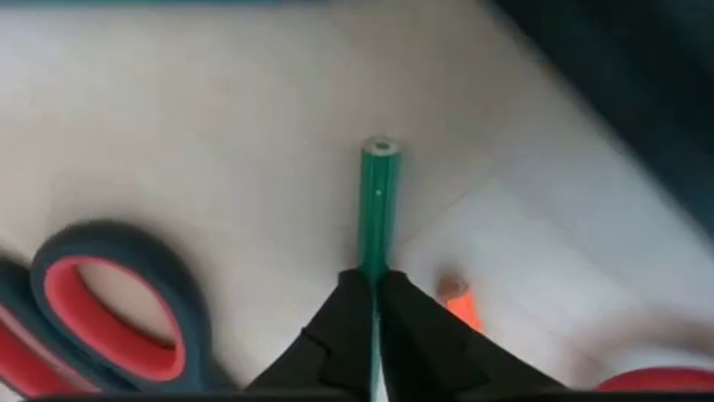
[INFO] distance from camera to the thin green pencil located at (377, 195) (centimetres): 9.0
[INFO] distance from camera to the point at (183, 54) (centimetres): 7.9
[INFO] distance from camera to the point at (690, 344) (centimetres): 10.7
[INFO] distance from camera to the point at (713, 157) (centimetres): 8.1
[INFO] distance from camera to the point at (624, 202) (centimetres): 9.0
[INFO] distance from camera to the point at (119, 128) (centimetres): 8.8
